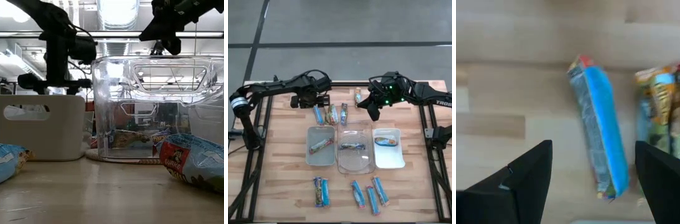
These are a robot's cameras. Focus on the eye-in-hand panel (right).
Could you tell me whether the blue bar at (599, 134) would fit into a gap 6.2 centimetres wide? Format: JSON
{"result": true}

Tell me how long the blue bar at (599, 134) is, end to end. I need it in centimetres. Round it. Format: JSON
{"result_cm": 12}

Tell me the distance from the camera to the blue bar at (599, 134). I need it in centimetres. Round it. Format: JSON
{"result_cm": 16}

